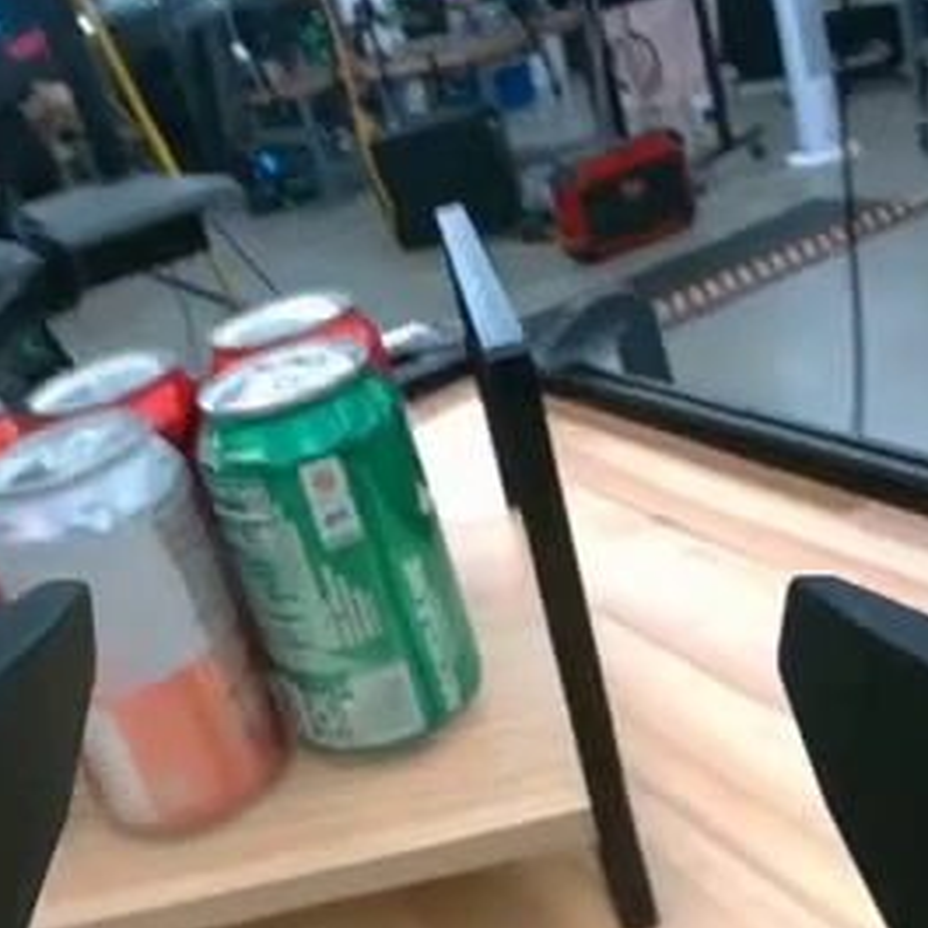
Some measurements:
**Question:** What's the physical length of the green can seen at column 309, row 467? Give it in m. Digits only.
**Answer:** 0.127

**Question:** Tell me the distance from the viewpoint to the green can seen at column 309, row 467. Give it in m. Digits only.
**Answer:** 0.318

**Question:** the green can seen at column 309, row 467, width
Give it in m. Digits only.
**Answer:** 0.062

